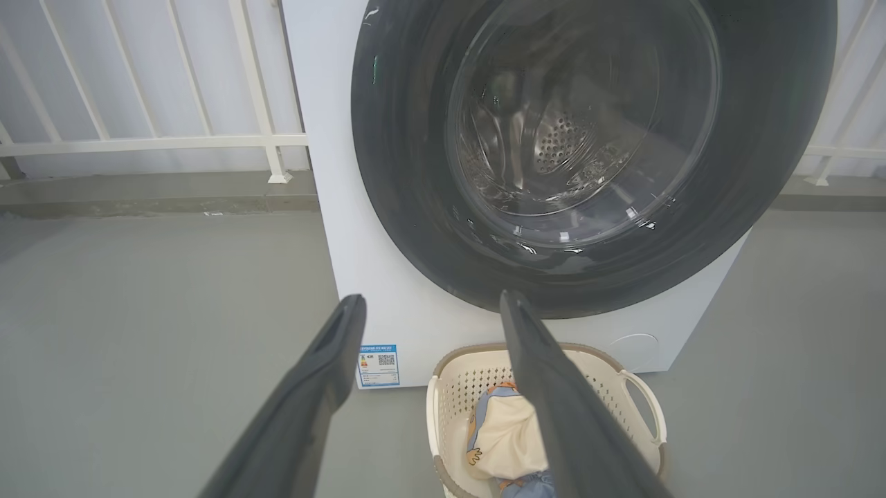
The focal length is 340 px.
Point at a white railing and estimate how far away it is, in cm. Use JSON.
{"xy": [139, 142], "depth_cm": 92.1}
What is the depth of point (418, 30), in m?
0.287
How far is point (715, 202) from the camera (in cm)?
39.7
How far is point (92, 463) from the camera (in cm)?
46.1
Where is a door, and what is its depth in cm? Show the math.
Location: (402, 173)
Edge pixels: (356, 159), (799, 159)
Apparent span = 799 - 356 = 443 px
True span ~ 45.7 cm
Depth = focal length * true span / apparent span = 340 * 45.7 / 443 = 35.1 cm
